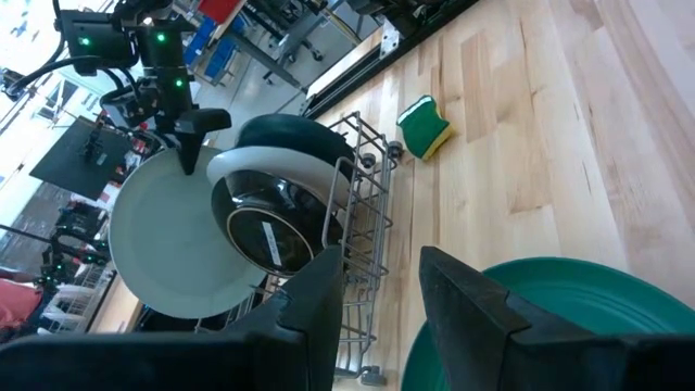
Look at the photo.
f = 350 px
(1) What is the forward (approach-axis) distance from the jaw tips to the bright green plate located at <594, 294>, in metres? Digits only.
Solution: 0.138
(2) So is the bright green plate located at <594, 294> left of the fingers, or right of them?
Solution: right
